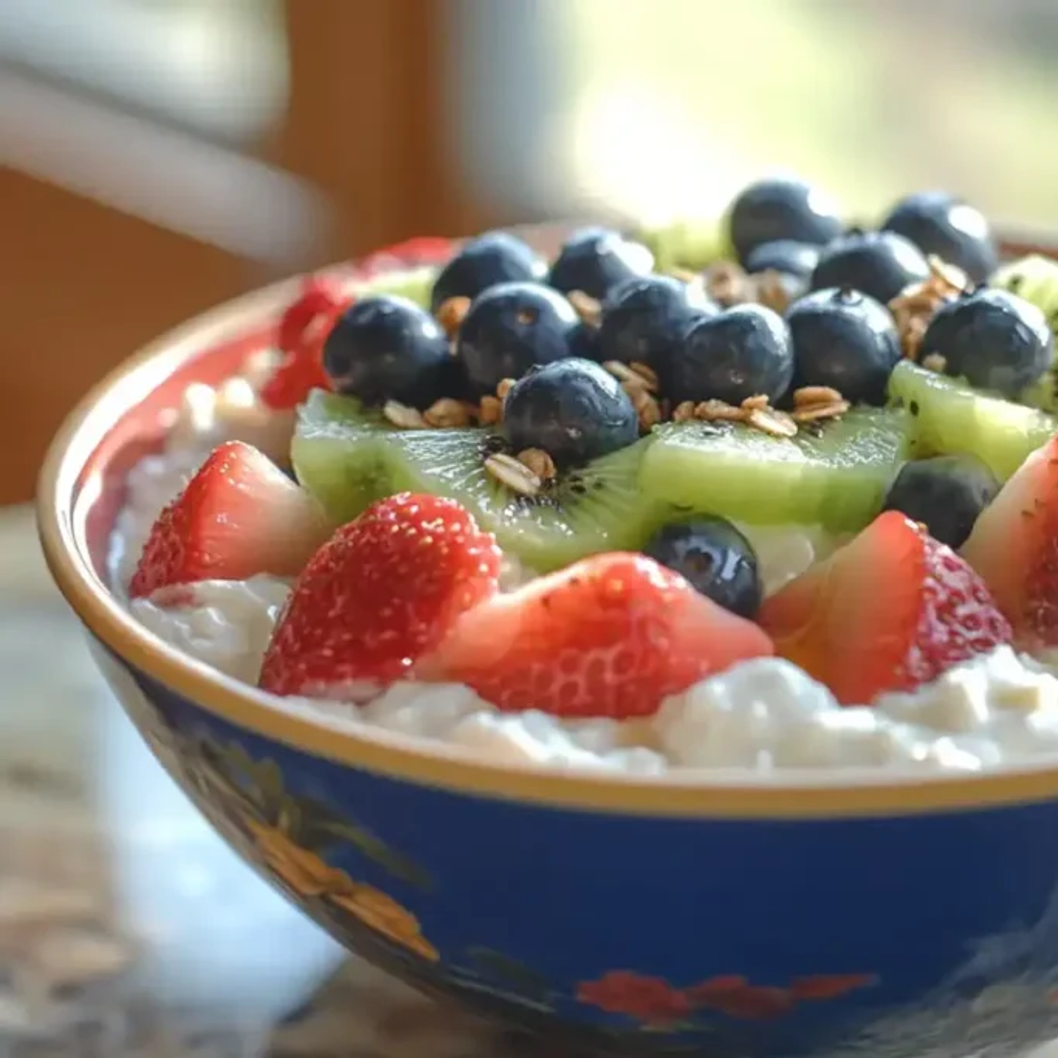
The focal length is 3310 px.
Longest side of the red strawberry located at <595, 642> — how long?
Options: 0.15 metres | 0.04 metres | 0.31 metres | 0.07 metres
0.04 metres
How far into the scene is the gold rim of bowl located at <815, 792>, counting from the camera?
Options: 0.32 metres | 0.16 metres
0.32 metres
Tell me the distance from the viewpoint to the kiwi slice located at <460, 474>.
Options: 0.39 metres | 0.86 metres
0.39 metres
